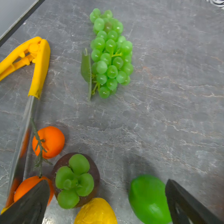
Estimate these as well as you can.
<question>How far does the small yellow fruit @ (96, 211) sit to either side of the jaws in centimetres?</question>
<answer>left: 1.2 centimetres</answer>
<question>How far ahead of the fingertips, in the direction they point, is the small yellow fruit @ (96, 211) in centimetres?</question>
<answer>2.2 centimetres</answer>
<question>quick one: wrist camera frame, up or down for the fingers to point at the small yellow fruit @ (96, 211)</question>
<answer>down</answer>
